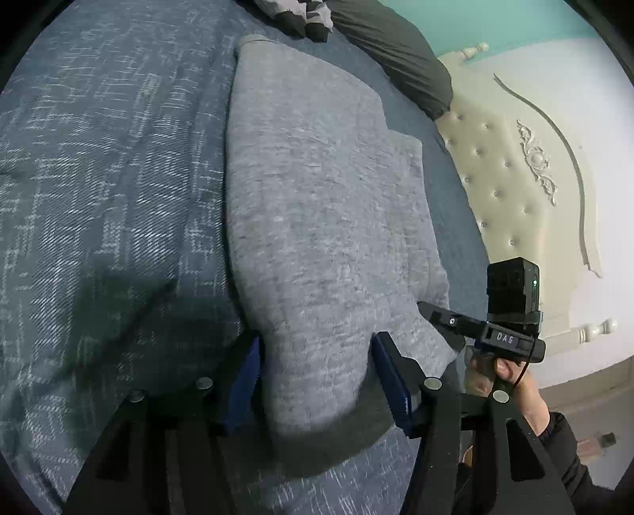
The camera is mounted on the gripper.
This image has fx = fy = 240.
The spot at pixel (170, 125) vs the spot at pixel (332, 94): is the first one nearer the camera? Yes.
Of the spot at pixel (402, 122) and the spot at pixel (517, 174), is the latter farther from the camera? Yes.
Checking: how far is the spot at pixel (217, 159) from my camera right now (cm)? Just the number. 12.2
In terms of distance from the camera, does the spot at pixel (490, 248) exceed the spot at pixel (244, 215)? Yes.
Can you estimate how far the spot at pixel (244, 215) is from the spot at pixel (402, 122) (cm)? Just the number. 61.4
